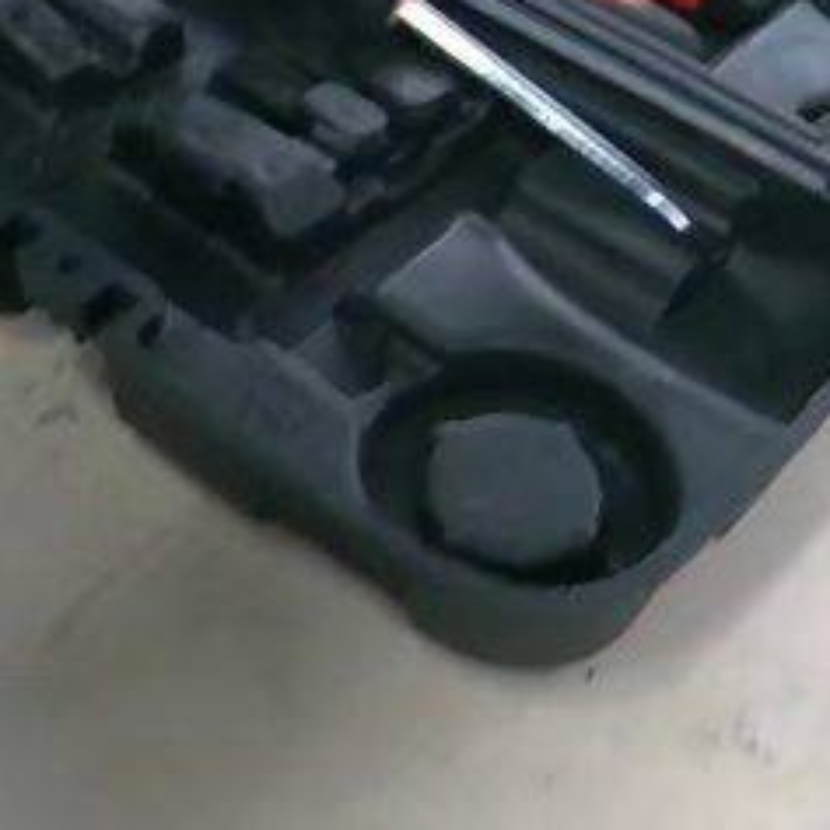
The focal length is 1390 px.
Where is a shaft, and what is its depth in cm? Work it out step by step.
Position in the image: (548, 117)
Opposite edges: (400, 3), (685, 217)
Apparent size = sqrt((685 - 400)^2 + (217 - 3)^2) = 356 px
Physical size: about 8.7 cm
Depth = focal length * physical size / apparent size = 1390 * 8.7 / 356 = 34.0 cm
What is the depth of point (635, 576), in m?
0.236
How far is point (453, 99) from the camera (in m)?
0.324
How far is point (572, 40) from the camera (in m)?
0.333
